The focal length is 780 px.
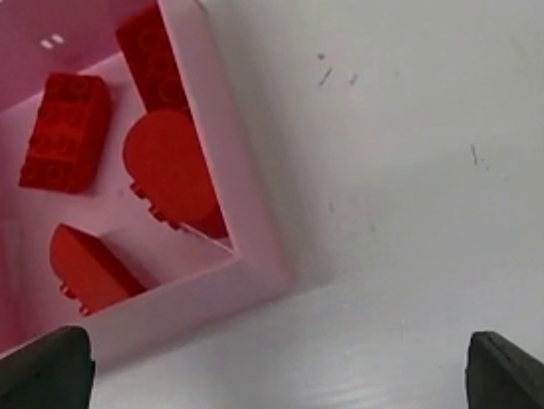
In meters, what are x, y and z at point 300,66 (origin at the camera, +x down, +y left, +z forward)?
(-0.068, -0.015, 0.392)

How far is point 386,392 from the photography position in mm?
336

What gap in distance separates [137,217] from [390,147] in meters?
0.13

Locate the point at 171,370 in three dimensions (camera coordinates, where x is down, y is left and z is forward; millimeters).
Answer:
(80, 48, 373)

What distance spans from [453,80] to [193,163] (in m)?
0.13

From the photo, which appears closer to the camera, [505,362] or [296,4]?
[505,362]

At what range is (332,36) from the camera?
390 millimetres

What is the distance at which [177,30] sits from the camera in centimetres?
34.6

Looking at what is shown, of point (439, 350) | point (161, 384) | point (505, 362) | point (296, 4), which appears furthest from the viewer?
point (296, 4)

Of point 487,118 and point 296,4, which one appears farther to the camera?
point 296,4

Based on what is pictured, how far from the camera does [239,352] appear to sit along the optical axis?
364 millimetres

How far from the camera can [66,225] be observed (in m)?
0.38

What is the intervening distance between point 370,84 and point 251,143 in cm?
6.5

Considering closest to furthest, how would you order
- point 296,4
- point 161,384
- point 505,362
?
1. point 505,362
2. point 161,384
3. point 296,4

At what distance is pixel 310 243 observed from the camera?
1.200 feet

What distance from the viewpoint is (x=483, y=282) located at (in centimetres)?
33.4

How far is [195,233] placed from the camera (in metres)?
0.38

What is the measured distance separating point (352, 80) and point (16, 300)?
0.20 metres

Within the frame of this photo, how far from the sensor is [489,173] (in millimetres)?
346

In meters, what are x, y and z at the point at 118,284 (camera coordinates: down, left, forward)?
(0.036, 0.069, 0.353)

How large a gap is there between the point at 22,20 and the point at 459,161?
219mm

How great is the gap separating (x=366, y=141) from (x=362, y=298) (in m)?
0.07

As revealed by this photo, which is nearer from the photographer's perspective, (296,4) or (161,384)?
(161,384)
